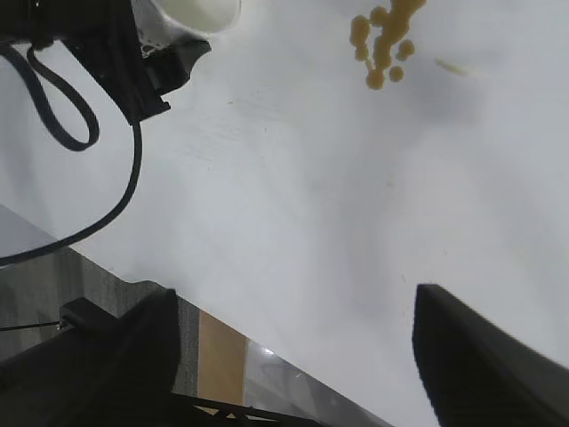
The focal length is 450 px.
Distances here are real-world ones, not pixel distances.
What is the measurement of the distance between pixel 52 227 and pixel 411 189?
43.4 cm

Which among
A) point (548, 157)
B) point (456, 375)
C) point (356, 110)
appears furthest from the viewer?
point (356, 110)

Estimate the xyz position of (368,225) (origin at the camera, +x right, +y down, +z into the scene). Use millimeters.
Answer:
(57, 15, 320)

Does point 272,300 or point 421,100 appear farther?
point 272,300

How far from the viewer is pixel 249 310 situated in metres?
0.397

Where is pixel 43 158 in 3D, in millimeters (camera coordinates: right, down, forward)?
(-279, -51, 527)

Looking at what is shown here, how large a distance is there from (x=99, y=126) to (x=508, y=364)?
457mm

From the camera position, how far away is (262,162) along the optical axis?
1.179ft

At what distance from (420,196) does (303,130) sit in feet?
0.315

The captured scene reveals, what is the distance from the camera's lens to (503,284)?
0.917ft

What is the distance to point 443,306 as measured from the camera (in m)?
0.103

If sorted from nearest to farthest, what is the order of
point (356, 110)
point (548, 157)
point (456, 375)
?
point (456, 375) → point (548, 157) → point (356, 110)

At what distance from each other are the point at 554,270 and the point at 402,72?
146mm

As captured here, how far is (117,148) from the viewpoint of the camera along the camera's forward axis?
0.452m

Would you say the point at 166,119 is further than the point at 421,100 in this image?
Yes

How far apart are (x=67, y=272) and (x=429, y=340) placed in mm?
2006

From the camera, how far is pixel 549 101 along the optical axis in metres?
0.246

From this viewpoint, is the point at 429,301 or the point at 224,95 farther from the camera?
the point at 224,95

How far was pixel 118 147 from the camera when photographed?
451 millimetres

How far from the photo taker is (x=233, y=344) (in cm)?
44.9

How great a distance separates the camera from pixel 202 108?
1.253ft

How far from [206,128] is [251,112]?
5.0 centimetres

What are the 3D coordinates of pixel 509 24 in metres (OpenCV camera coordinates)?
(0.119, -0.096, 0.247)
